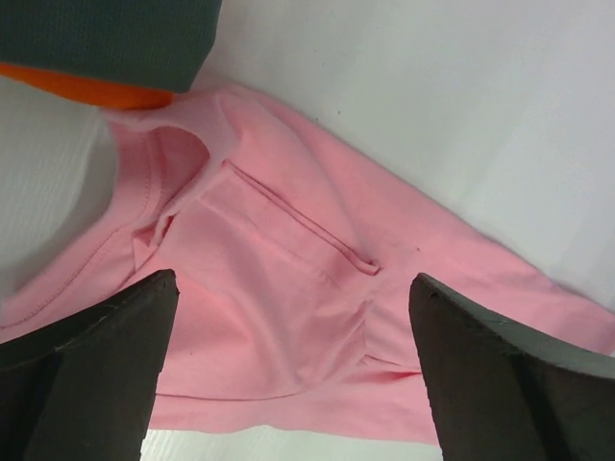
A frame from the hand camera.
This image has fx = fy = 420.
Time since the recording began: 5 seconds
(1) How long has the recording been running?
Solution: The recording has been running for 5 seconds.
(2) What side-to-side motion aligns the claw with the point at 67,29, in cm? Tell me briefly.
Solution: It comes to 6.3 centimeters to the left.
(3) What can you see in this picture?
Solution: I can see a pink cloth on a pale surface, two dark gripper fingers, and a dark green and orange object in the top left corner.
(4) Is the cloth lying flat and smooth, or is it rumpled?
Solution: It is rumpled, with several creases and folds.
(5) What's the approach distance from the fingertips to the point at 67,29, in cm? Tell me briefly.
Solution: The point at 67,29 is 3.8 centimeters ahead.
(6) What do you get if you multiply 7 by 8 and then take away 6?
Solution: 50
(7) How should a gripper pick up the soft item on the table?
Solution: Pinch an edge and lift gently.
